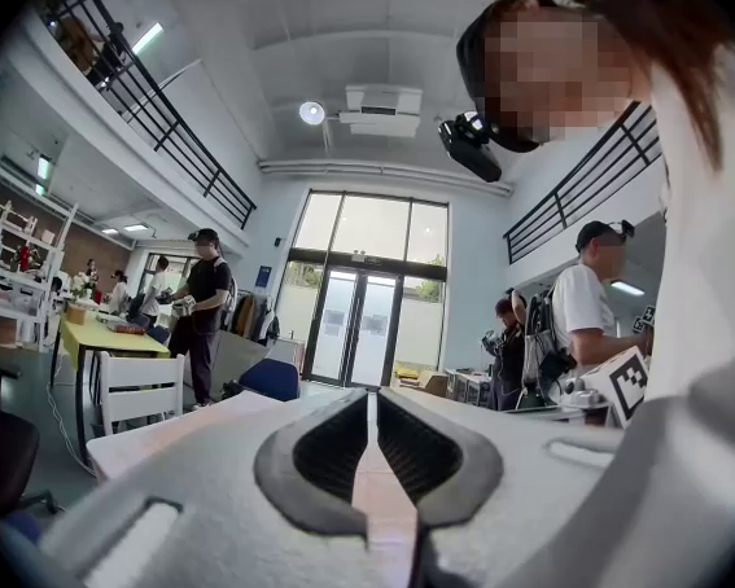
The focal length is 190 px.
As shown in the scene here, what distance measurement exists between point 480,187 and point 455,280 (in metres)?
2.354

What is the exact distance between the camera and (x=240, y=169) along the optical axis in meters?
3.666

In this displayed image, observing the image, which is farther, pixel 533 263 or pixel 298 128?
pixel 298 128

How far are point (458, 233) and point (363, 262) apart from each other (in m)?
2.186

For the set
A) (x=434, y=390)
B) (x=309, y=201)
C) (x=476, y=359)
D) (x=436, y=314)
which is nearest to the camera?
(x=434, y=390)

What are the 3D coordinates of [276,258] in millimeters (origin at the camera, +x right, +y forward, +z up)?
(-1984, 4052, 779)

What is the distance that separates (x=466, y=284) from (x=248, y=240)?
4901mm

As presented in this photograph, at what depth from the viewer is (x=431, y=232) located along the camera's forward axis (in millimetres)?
4294

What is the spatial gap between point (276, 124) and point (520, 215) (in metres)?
6.394

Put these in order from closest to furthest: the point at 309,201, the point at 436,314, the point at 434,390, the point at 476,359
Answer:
the point at 434,390 → the point at 476,359 → the point at 436,314 → the point at 309,201

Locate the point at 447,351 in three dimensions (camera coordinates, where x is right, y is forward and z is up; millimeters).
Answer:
(1507, 3443, -1090)

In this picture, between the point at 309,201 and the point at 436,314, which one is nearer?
the point at 436,314

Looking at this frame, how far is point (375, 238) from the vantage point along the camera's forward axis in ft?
14.325

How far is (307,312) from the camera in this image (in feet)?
13.372

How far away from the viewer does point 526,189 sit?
10.239ft

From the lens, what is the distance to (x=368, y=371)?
12.300 feet

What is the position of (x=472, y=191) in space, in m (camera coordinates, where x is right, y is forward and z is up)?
(2.497, 4.026, 2.479)

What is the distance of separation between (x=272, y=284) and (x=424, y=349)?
3.396m

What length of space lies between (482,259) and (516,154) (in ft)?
8.375

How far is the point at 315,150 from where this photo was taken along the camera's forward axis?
448.5cm

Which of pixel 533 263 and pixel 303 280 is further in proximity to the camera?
pixel 303 280

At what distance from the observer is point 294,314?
13.373 ft

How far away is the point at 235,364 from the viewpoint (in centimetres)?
242.7
